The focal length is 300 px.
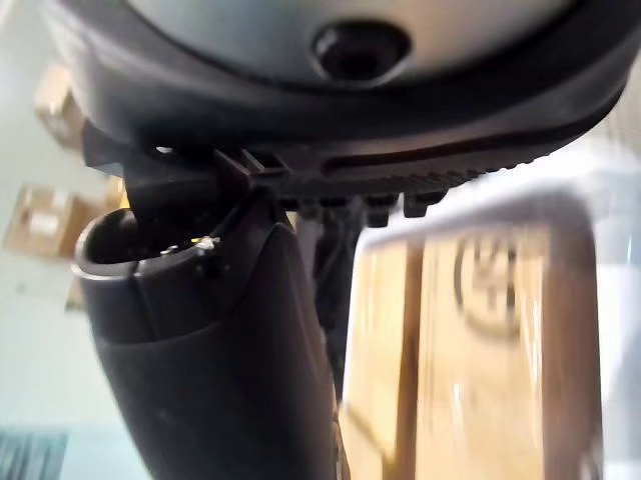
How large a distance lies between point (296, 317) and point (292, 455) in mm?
30

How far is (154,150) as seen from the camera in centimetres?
6.1

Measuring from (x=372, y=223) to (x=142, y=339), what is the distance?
7.3 centimetres

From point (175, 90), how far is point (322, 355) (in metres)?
0.069

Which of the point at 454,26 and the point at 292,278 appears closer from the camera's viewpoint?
the point at 454,26

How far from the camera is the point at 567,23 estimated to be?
46 mm

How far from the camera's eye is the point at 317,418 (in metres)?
0.075

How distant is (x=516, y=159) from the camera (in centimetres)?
6.8

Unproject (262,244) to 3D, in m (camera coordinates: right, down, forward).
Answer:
(-0.013, 0.000, 0.063)

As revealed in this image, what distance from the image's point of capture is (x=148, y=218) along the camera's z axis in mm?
62

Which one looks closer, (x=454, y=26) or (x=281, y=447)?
(x=454, y=26)

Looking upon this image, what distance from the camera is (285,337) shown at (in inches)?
2.62

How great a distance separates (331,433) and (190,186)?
72 mm

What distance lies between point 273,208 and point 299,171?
1.1 cm

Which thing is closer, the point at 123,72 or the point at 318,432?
the point at 123,72

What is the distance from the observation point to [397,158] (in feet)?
0.211

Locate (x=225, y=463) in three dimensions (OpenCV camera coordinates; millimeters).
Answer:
(-21, 45, 62)

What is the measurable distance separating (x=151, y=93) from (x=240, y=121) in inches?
0.60

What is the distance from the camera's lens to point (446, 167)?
69 millimetres

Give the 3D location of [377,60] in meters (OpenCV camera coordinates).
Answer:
(0.008, -0.029, 0.048)

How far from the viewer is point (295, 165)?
2.52 inches
